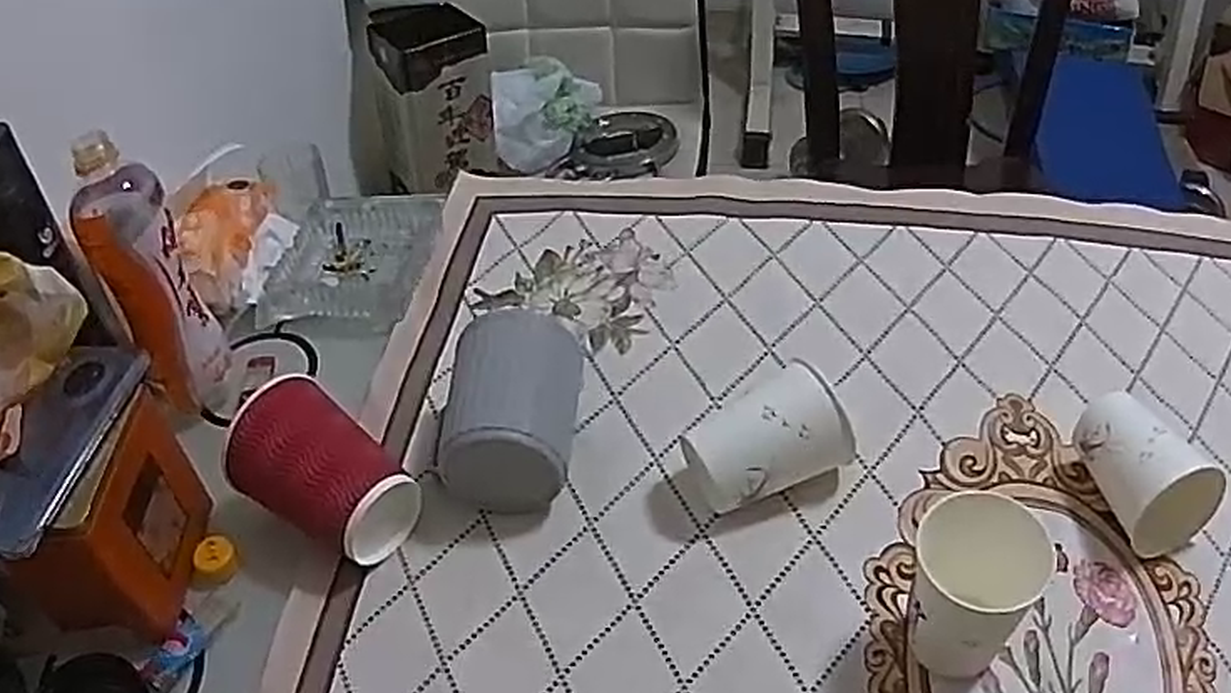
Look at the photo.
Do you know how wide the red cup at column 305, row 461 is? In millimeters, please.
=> approx. 74mm
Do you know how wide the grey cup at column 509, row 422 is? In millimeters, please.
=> approx. 78mm
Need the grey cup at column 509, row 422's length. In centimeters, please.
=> approx. 13cm
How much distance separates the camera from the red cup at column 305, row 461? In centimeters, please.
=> approx. 59cm
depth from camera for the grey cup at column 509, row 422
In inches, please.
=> approx. 23in
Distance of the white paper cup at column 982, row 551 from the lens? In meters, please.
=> approx. 0.50m
